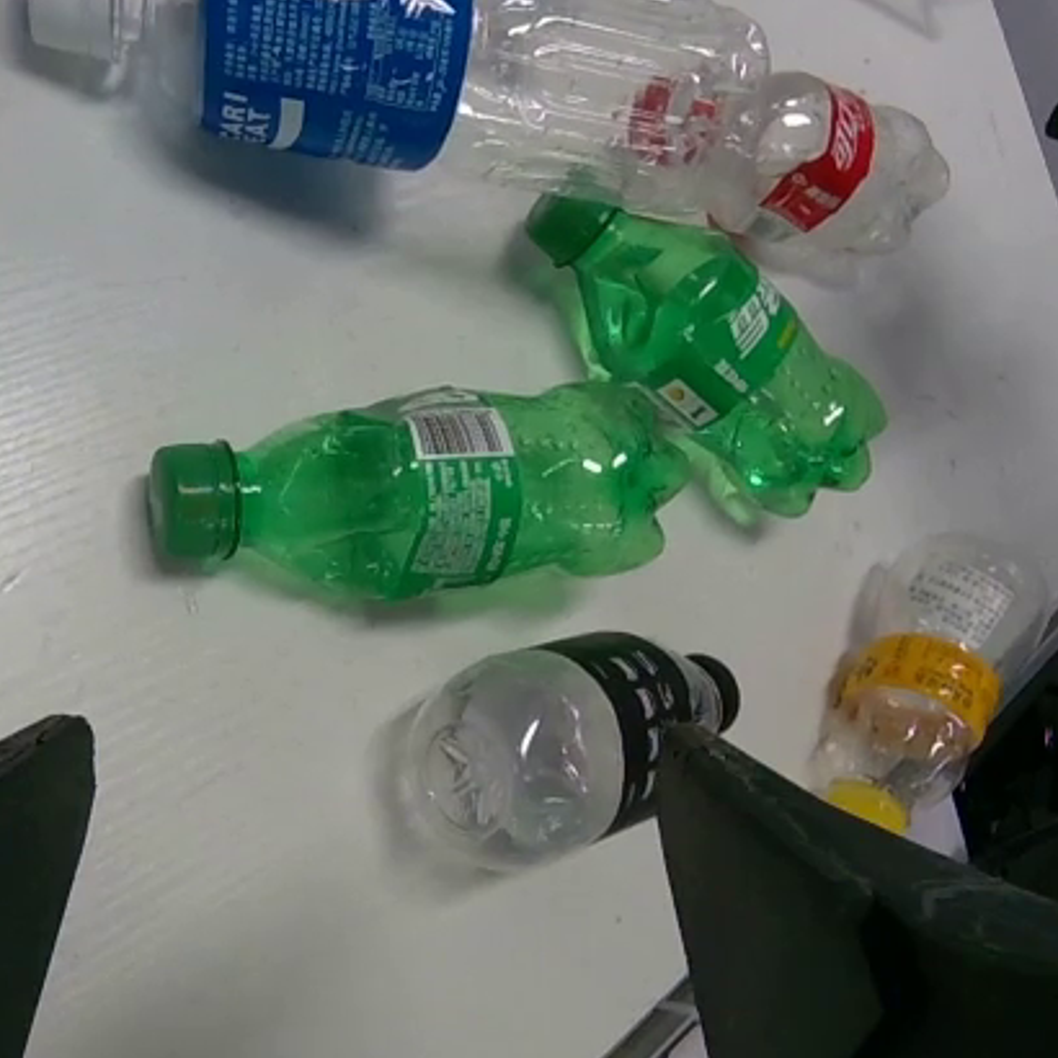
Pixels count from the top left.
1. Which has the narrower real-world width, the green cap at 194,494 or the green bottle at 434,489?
the green cap
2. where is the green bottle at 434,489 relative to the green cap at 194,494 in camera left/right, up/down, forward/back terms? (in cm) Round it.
right: 6cm, up: 0cm, forward: 1cm
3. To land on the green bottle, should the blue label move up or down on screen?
down
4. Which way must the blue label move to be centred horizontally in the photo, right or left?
right
